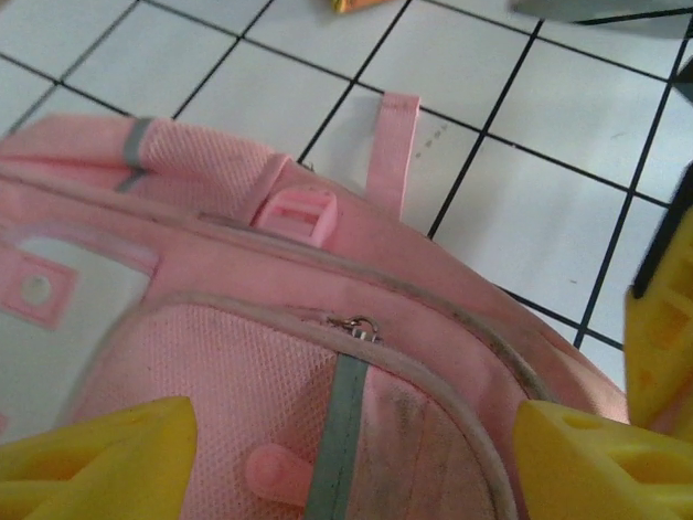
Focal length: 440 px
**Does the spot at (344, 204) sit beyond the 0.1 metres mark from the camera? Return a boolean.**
True

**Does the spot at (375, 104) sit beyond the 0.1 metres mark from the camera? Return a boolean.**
True

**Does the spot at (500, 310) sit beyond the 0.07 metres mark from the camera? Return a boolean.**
True

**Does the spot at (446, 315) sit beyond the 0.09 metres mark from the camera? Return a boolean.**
True

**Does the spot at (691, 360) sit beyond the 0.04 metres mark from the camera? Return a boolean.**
True

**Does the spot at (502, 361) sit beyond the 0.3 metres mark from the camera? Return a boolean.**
False

